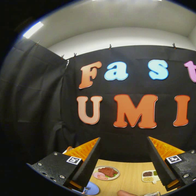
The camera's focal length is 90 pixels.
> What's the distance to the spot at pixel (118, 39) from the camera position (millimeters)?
816
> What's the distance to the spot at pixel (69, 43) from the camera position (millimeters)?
1235
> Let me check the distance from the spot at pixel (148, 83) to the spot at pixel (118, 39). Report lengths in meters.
0.750
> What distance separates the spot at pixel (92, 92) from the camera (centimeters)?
68.5
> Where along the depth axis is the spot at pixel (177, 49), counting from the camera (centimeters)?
44.1
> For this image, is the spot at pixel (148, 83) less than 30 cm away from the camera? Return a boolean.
False
